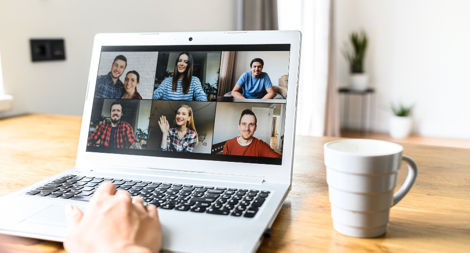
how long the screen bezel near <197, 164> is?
0.359 metres
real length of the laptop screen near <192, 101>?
0.326 metres
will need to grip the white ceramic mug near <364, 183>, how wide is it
0.120 metres
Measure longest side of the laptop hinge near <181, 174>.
0.278 metres
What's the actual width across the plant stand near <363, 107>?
0.318 metres
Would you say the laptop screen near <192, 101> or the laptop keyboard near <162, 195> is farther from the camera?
the laptop screen
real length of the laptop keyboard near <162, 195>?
0.337 metres
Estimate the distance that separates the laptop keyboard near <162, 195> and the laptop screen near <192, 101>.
0.190 metres
